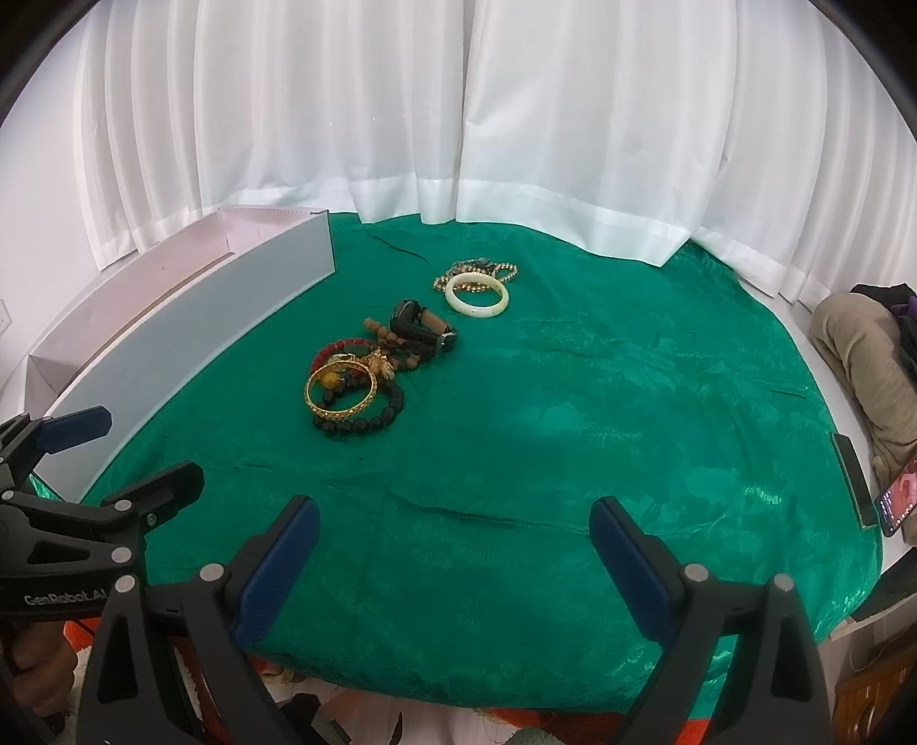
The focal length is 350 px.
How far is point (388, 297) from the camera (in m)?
0.433
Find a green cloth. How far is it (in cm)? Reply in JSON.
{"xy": [453, 580], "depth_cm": 20.4}
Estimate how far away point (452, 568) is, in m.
0.209
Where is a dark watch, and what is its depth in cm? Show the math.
Location: (415, 321)
Opposite edges: (393, 311), (455, 340)
Apparent span = √((455 − 393)² + (340 − 311)²) = 68 px
True span ≈ 7.1 cm
Distance from the camera = focal length × true span ÷ apparent span = 350 × 7.1 ÷ 68 = 36.5 cm
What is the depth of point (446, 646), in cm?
17.3
